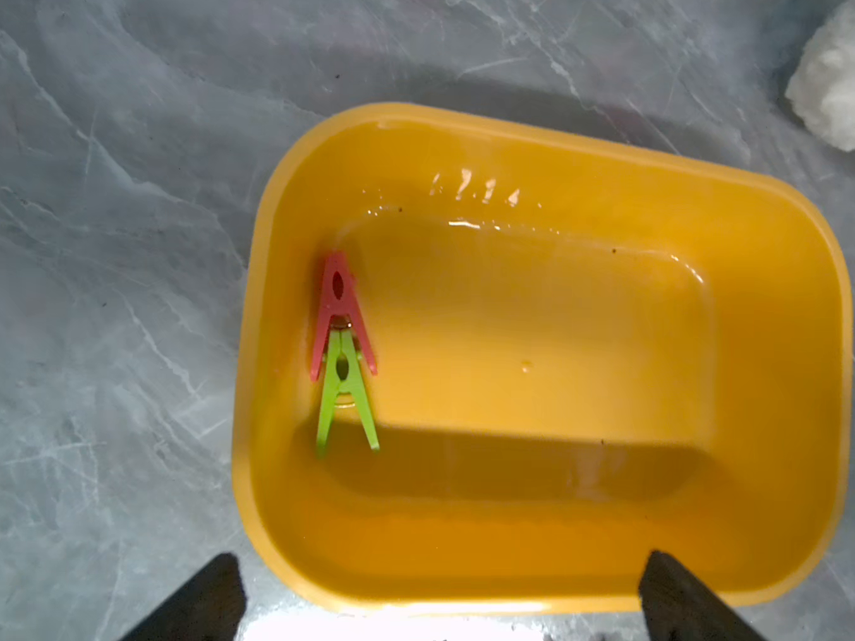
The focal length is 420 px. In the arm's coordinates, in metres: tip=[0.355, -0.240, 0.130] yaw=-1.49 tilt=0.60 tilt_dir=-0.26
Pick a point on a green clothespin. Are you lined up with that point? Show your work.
Green clothespin: at (342, 352)
Going straight down, the gripper lands at: (399, 469)
Offset right in the image ≈ -0.027 m
Offset up in the image ≈ 0.052 m
Image right, in the arm's axes = (cos(yaw), sin(yaw)) = (cos(-1.49), sin(-1.49)) = (0.081, -0.997)
Image up, in the arm's axes = (-sin(yaw), cos(yaw)) = (0.997, 0.081)
Move = offset right × image right + offset up × image up = -0.027 × (0.081, -0.997) + 0.052 × (0.997, 0.081) = (0.050, 0.031) m
Goal = tip + move = (0.355, -0.240) + (0.050, 0.031) = (0.405, -0.209) m
Length of the move = √(0.050² + 0.031²) = 0.059 m
Lined up (within 0.02 m)? 0.059 ≥ 0.02, so no
